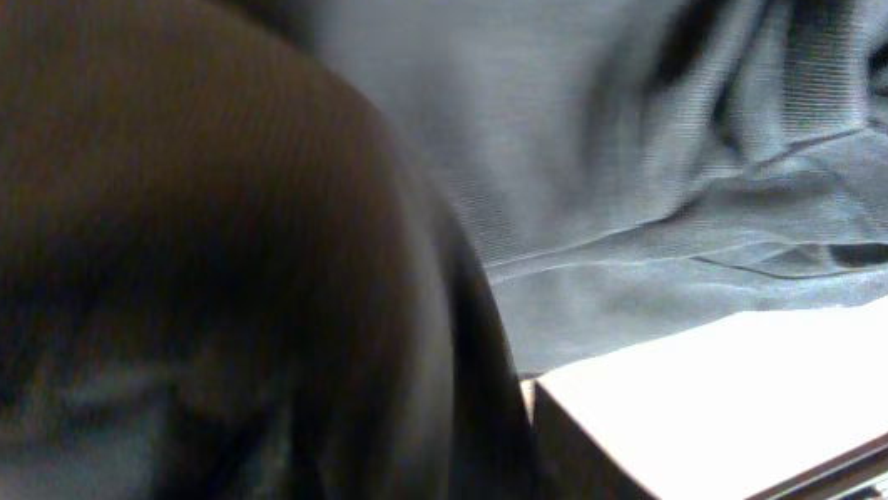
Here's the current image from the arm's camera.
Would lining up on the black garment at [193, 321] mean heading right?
No.
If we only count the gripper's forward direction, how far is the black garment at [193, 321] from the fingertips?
2.1 cm.
